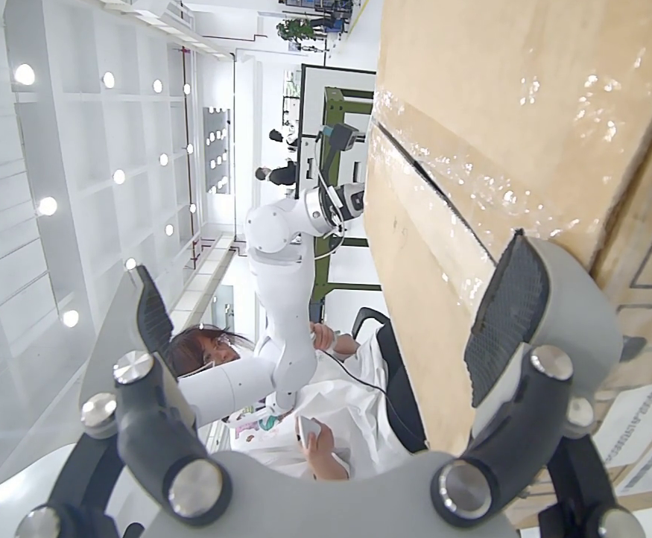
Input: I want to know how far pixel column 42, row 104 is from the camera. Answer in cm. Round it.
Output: The camera is 451 cm from pixel column 42, row 104.
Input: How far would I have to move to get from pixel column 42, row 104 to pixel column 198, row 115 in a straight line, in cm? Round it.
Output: Best guess: 295 cm.
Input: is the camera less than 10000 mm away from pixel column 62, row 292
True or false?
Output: True
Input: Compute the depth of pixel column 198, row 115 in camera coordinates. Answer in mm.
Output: The depth is 7076 mm.
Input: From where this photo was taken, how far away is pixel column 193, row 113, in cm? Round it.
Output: It's 710 cm away.
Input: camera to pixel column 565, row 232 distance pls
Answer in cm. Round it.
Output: Around 8 cm.
